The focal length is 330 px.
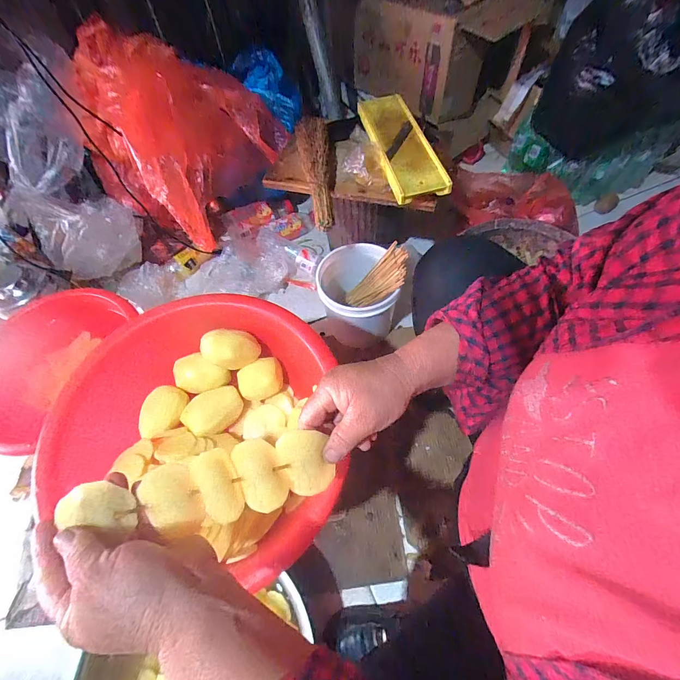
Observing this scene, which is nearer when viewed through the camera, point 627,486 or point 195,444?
point 627,486

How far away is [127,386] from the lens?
465 mm

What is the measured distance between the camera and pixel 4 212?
0.699 m

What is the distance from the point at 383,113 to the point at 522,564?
77.2 cm

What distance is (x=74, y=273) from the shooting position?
0.750 m

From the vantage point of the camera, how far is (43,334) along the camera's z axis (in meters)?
0.592

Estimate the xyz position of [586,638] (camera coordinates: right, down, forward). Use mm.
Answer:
(109, 132, 146)

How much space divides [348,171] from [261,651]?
69.2 cm

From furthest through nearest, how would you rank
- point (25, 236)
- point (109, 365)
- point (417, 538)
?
1. point (25, 236)
2. point (417, 538)
3. point (109, 365)

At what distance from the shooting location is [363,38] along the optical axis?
0.790 m

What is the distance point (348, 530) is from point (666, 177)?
125.8cm

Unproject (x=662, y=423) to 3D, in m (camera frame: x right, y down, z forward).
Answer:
(0.156, 0.040, 0.160)

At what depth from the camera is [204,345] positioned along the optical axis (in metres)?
0.460

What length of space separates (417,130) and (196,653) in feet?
2.625

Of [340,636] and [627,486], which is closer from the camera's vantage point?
[627,486]

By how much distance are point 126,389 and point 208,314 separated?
0.154 meters

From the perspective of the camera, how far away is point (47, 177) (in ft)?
2.370

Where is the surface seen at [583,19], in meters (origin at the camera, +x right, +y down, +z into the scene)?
(0.513, -0.675, 0.696)

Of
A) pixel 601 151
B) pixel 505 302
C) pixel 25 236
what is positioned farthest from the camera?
pixel 601 151

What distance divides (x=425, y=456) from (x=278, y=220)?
2.432ft

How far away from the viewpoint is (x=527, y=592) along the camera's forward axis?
177 mm

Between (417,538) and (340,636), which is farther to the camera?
(417,538)

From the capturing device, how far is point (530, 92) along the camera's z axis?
909 millimetres
